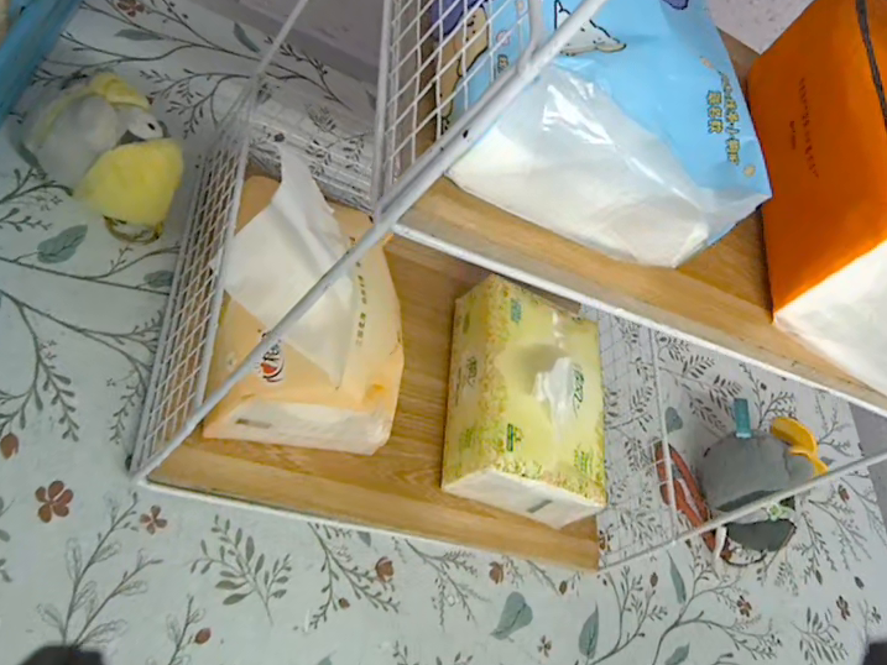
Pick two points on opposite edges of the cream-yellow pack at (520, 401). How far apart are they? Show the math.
Actual size ≈ 9.8 cm
Edges: (448, 396), (602, 407)
Size in pixels = √((602 − 448)² + (407 − 396)²) = 154 px
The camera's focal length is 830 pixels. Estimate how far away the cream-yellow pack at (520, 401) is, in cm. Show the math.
Depth = focal length × actual size / size in pixels = 830 × 9.8 / 154 = 52.8 cm
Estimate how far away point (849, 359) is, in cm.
33.4
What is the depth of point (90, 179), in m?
0.426
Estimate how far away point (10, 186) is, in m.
0.436
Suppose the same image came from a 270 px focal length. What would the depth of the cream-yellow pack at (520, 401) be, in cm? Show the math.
Depth = focal length × actual size / size in pixels = 270 × 9.8 / 154 = 17.2 cm
